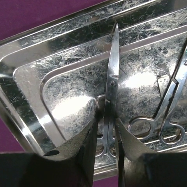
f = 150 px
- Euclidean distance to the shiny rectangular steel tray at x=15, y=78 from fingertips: 9 cm
